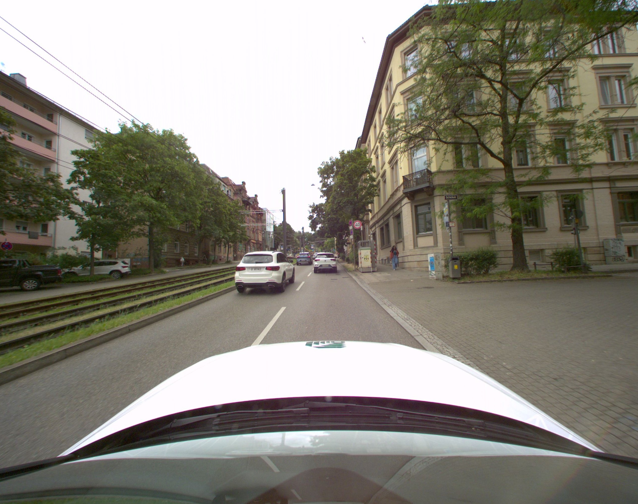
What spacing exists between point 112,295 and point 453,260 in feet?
45.3

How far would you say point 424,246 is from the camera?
48.6 ft

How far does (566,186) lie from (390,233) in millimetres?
10805

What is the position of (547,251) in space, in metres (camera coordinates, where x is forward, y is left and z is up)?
(13.61, -13.04, 0.03)

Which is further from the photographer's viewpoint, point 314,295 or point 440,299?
point 314,295

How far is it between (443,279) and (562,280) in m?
3.94

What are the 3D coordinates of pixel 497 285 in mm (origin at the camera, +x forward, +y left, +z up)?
(8505, -6360, -1186)

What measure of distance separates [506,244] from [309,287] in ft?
38.4

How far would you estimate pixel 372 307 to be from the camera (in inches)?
265

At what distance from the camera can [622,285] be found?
7.24 meters

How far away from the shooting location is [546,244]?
1365cm

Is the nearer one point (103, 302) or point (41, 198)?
point (103, 302)

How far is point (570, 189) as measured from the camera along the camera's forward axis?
1379 centimetres

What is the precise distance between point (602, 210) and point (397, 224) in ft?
37.5

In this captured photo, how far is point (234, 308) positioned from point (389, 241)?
1713 centimetres

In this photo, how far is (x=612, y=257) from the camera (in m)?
13.1

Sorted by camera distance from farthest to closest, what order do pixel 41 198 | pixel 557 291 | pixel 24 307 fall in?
pixel 41 198
pixel 24 307
pixel 557 291

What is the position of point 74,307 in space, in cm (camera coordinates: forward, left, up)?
(768, 763, -169)

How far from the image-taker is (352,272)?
16.9m

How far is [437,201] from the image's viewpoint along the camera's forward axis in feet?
46.7

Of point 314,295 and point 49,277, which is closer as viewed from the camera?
point 314,295

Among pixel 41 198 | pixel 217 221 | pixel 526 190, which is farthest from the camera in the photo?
pixel 217 221

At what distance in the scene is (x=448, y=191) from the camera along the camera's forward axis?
11783 mm
